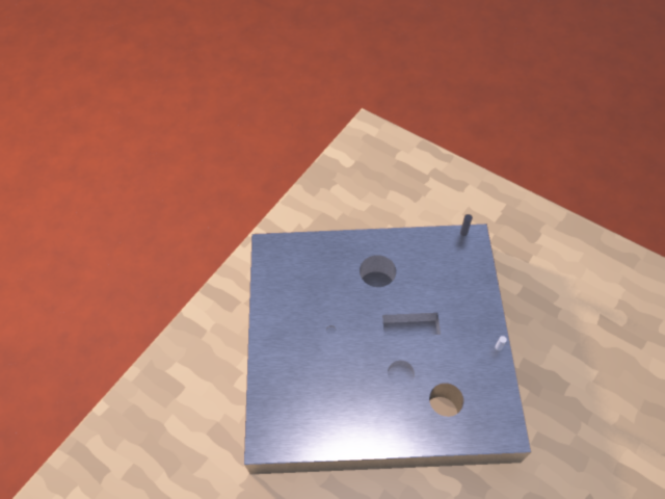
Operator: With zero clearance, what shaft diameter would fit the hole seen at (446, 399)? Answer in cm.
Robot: ~2.6 cm.
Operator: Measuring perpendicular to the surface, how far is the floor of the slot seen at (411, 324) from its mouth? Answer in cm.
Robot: ~1.6 cm.
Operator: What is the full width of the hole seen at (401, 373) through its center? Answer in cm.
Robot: ~2.1 cm.
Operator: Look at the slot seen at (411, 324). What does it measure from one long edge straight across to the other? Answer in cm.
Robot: ~2.0 cm.
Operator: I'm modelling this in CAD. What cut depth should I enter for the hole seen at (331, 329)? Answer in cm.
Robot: ~0.3 cm.
